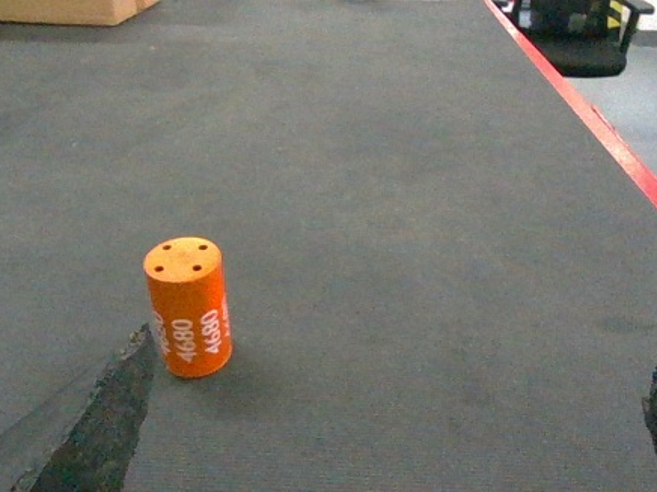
Of point 540,348 and point 437,72, the more remote from the camera is point 437,72.
Point 416,110 and point 210,30 differ in depth, and the closer of them is point 416,110.
Comparing point 20,86 with point 94,411, the object at greater depth is point 20,86.
In this image, the depth of point 284,172 is roughly 64.5 cm.
